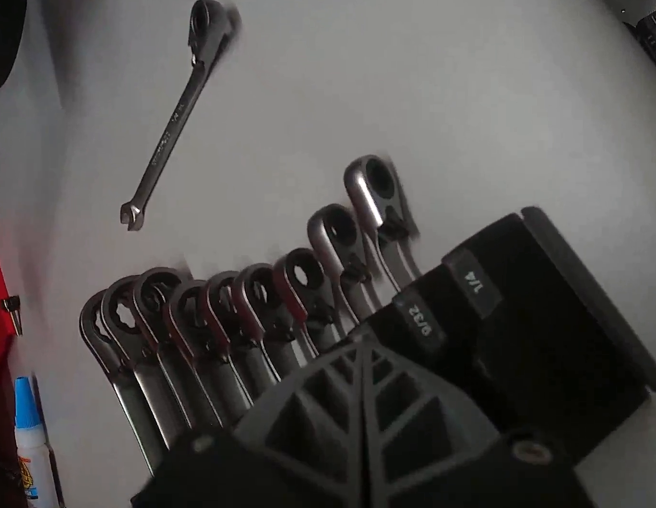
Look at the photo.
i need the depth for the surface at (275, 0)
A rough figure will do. about 18 centimeters
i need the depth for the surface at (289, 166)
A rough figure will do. about 17 centimeters
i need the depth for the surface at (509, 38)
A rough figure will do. about 12 centimeters
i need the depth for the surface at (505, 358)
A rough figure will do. about 11 centimeters
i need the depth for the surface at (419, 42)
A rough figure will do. about 14 centimeters
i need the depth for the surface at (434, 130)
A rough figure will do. about 14 centimeters
